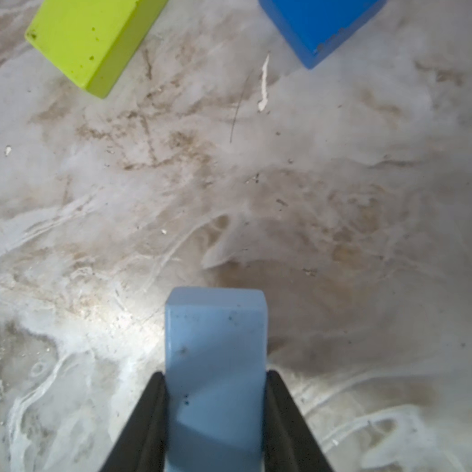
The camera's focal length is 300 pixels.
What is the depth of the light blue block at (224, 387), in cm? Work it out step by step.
True size ≈ 2.7 cm
Edges: (167, 387), (264, 388)
Apparent size = √((264 − 167)² + (388 − 387)²) = 97 px
Depth = focal length × true size ÷ apparent size = 300 × 2.7 ÷ 97 = 8.4 cm
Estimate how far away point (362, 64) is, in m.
0.106
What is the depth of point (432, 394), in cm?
11.1
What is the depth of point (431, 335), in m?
0.109
